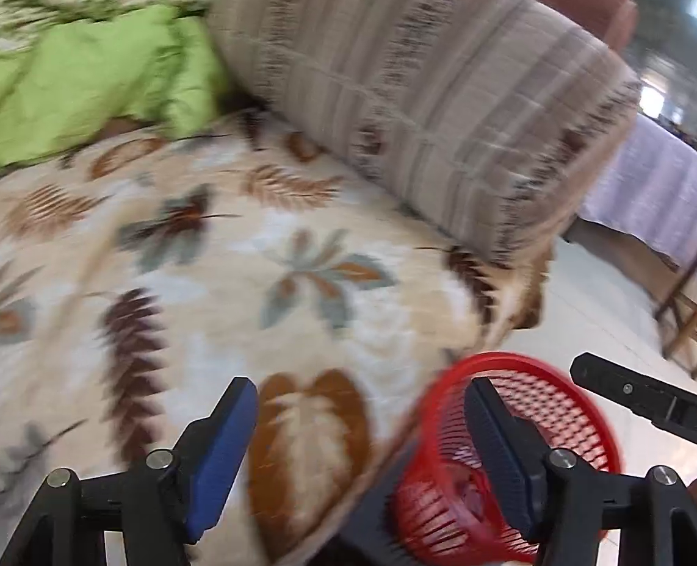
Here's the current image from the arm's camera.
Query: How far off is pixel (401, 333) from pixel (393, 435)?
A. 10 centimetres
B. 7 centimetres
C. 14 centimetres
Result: A
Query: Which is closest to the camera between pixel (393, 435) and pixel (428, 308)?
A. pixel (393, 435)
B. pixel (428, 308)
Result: A
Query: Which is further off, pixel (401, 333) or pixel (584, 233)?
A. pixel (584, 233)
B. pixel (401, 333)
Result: A
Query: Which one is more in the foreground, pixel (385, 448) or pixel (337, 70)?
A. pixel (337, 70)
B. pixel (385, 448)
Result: B
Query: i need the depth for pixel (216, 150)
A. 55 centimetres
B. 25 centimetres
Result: A
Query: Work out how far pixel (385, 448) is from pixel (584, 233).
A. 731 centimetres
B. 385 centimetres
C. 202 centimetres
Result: C
